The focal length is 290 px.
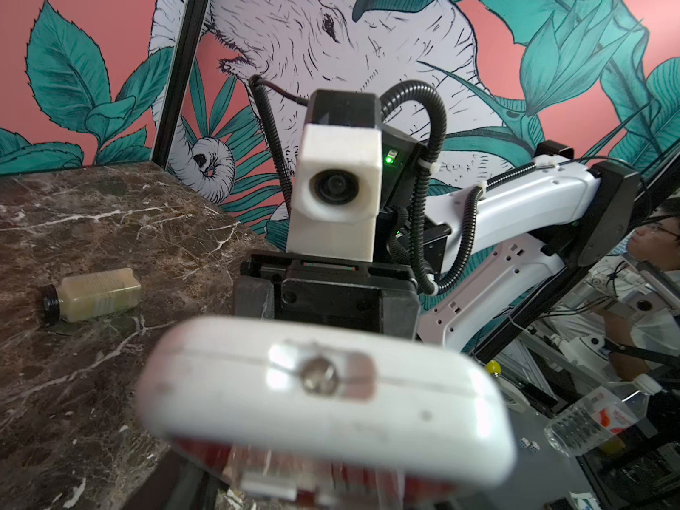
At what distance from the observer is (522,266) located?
0.385 meters

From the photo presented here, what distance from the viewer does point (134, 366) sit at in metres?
0.333

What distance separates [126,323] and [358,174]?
0.416 m

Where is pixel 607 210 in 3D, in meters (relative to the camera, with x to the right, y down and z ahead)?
(0.262, -0.042, 0.317)

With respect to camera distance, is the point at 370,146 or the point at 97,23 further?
the point at 97,23

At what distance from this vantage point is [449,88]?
0.605 metres

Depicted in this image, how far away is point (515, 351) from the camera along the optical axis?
1.004 meters

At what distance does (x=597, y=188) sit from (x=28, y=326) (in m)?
0.634

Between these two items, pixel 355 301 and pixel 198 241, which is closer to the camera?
pixel 355 301

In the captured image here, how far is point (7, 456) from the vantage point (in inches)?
8.75

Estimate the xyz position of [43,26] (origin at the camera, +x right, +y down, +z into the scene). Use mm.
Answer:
(-493, -357, 408)

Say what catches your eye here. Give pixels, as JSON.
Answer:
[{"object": "round emitter", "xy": [319, 376]}]

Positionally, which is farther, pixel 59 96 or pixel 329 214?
pixel 59 96

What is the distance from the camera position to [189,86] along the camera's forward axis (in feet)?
2.329

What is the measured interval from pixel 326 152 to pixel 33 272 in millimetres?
478

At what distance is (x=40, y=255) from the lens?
1.192 ft

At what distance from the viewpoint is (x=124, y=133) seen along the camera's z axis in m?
0.645

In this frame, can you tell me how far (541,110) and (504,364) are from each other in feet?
2.065
